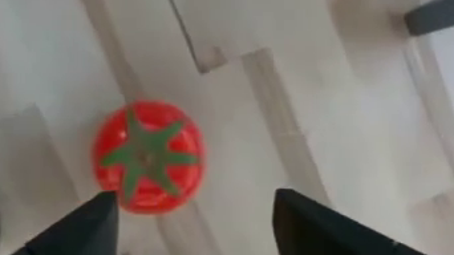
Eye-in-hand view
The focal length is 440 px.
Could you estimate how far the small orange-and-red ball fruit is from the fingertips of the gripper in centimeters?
The small orange-and-red ball fruit is 8 cm away.
